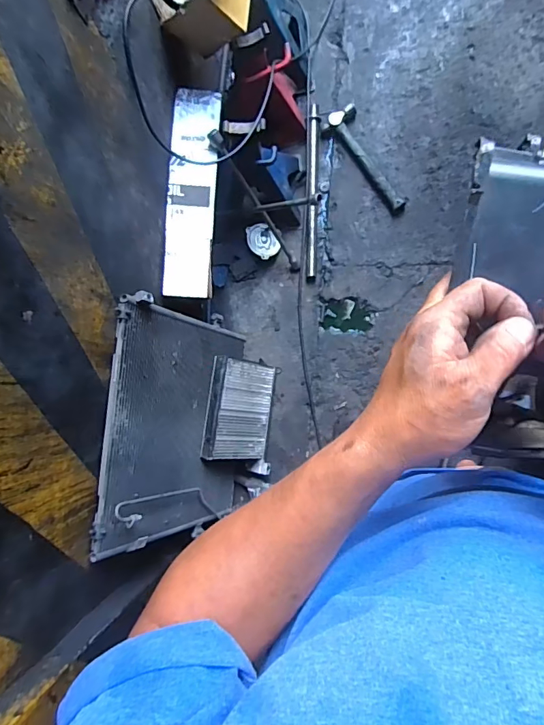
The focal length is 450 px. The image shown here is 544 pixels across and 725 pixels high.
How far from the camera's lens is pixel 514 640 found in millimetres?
216

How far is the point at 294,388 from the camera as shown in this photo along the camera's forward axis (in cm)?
138.0

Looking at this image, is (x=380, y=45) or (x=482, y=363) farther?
(x=380, y=45)

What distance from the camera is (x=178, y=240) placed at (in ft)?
3.79

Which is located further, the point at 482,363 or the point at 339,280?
the point at 339,280

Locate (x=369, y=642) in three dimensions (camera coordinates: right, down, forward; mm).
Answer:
(50, 144, 229)

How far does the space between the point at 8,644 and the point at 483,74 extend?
1.79 metres

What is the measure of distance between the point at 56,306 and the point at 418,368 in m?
0.67

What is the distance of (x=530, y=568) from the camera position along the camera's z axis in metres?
0.28

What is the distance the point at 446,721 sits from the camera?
0.19m

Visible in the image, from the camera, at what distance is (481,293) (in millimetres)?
274

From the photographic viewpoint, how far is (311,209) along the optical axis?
1.39 meters

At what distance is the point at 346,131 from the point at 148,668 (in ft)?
4.82

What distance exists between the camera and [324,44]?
1.43 meters

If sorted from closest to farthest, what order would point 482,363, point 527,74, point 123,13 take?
point 482,363
point 123,13
point 527,74

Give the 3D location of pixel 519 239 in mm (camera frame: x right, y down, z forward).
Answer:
(159, -79, 286)

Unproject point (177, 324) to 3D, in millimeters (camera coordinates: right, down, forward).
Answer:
(-231, -93, 1092)

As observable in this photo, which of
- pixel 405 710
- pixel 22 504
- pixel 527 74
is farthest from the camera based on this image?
pixel 527 74

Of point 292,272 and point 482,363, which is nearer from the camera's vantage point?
point 482,363

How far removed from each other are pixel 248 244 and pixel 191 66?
534 mm

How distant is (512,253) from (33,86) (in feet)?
2.33

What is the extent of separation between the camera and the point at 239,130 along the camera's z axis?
106.7cm

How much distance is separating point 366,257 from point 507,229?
1120 mm
